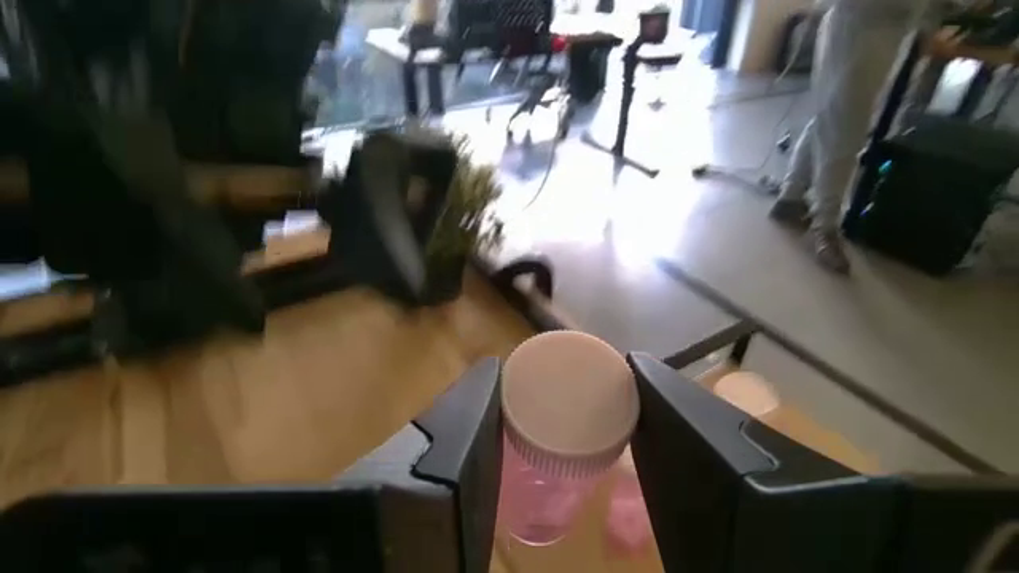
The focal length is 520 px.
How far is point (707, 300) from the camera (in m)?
2.141
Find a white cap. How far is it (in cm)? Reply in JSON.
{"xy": [570, 403], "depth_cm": 9.2}
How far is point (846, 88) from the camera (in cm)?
207.5
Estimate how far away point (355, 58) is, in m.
3.179
